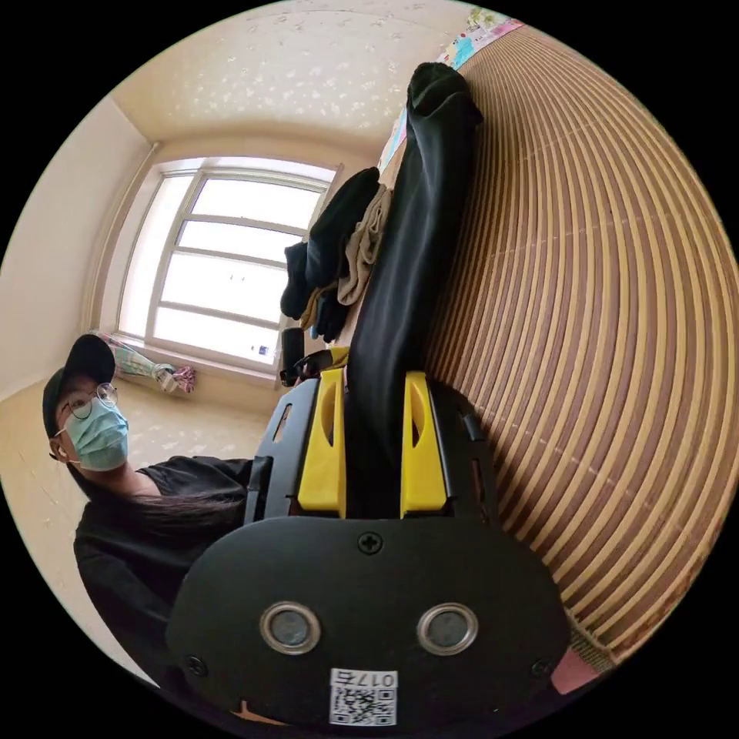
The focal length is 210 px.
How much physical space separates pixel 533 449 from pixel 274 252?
1.753m

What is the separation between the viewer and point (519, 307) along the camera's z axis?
9.0cm

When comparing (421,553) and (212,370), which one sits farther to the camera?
(212,370)

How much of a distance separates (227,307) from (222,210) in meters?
0.846

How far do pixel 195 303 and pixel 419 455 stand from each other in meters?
1.926

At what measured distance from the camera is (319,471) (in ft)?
0.221

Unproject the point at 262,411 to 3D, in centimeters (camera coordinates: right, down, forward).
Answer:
(-78.4, 26.2, 145.4)

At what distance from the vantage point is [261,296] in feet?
4.589

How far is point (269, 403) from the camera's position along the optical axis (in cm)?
145.3

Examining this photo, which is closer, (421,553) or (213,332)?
(421,553)

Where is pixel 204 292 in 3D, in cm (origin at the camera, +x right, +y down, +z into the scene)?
(-127.0, -63.2, 129.6)

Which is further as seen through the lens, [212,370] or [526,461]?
[212,370]

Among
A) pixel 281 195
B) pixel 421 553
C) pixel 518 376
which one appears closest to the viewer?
pixel 421 553

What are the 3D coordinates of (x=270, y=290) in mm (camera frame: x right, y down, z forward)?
(-722, -616, 1403)

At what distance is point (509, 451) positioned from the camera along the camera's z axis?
3.25 inches

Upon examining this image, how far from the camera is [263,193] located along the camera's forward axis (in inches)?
48.24

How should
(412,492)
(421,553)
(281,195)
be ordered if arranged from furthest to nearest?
1. (281,195)
2. (412,492)
3. (421,553)

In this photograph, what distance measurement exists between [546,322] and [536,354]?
1.5 centimetres

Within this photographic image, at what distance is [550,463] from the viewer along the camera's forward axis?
0.062 meters

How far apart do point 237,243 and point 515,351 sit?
6.158ft

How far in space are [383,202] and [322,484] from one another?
0.571 metres

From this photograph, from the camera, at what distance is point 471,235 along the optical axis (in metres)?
0.130

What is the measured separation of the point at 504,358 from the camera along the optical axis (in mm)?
96
